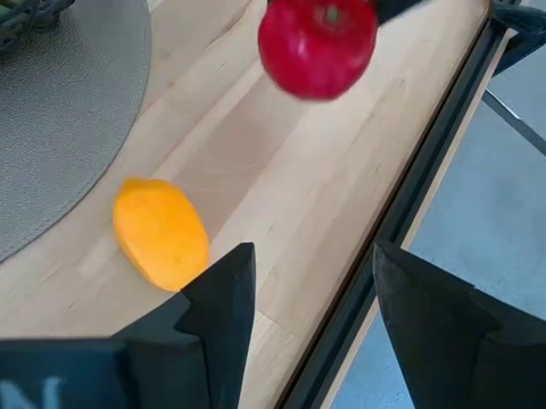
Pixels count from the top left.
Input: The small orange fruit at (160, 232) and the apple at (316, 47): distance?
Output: 13.4 centimeters
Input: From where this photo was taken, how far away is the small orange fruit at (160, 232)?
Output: 21.4 centimeters
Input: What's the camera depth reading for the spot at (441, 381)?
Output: 6.8 centimeters
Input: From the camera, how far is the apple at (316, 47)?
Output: 19.3 centimeters
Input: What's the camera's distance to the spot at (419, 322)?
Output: 7.6 centimeters
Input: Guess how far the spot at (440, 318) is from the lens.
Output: 6.7 centimeters
